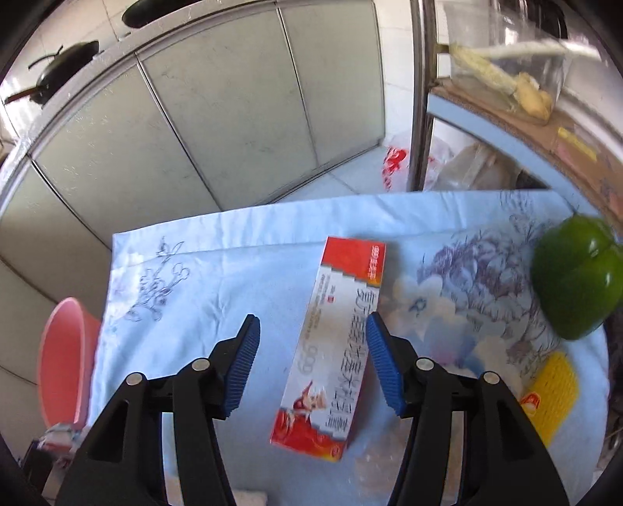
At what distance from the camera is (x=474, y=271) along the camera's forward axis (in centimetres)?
14.8

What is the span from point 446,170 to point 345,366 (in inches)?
16.88

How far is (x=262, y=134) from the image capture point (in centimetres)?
67.2

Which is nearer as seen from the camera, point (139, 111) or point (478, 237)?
point (478, 237)

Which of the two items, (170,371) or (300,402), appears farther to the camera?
(170,371)

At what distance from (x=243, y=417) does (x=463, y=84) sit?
500 mm

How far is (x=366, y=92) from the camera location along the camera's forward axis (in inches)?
29.36

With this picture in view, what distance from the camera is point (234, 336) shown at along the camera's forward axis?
0.160 metres

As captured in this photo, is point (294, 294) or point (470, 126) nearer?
point (294, 294)

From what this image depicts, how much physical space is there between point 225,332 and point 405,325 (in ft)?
0.414

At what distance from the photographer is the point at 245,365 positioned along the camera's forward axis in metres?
0.090

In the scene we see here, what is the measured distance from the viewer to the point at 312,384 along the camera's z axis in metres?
0.114

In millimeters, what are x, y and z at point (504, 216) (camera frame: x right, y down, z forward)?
(165, -34, 154)

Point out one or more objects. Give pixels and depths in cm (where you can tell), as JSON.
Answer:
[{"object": "bin", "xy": [62, 362]}, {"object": "cloth", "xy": [203, 280], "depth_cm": 18.7}, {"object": "yellow mesh scrubber", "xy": [549, 393]}, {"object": "red-and-white carton", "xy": [335, 346], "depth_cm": 12.3}, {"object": "green pepper", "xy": [576, 276]}]

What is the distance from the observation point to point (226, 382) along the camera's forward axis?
2.74 inches

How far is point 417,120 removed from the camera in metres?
0.337

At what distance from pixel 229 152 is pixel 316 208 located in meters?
0.594

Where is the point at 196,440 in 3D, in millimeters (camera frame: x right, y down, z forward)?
(-29, 46, 42)
